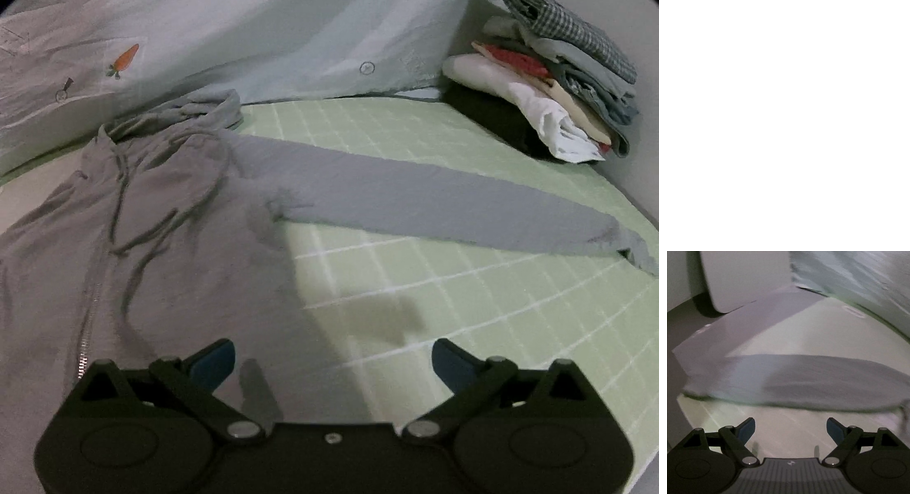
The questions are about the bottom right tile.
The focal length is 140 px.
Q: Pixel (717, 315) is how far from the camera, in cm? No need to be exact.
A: 41 centimeters
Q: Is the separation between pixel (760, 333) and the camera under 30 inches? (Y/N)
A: Y
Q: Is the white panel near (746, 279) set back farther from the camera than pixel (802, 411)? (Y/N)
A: Y
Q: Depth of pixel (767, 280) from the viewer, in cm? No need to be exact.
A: 46 centimeters
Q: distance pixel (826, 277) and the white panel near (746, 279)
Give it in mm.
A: 308 millimeters
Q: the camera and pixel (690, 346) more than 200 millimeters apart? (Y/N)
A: Y
